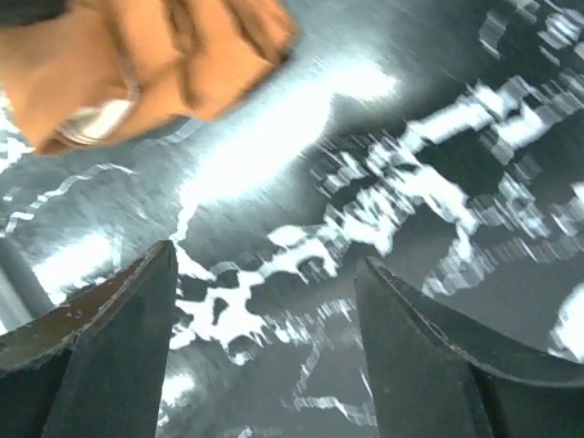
Check if the spot at pixel (360,26) is closer to camera than the spot at pixel (262,405). (yes/no) Yes.
Please compare the spot at pixel (583,437) and the spot at pixel (216,243) and say which is nearer to the camera. Answer in a sentence. The spot at pixel (583,437) is closest.
How far are the spot at pixel (216,243) and the spot at pixel (360,26) from each other (millimetres)? Tell me briefly. Estimated: 117 millimeters.
Could you estimate how far the spot at pixel (57,89) is from the camera (millimetres)? Answer in a sentence. I'd say 187 millimeters.
Which of the spot at pixel (456,171) or the spot at pixel (185,226) is the shorter distance from the camera? Tell me briefly. The spot at pixel (456,171), I think.
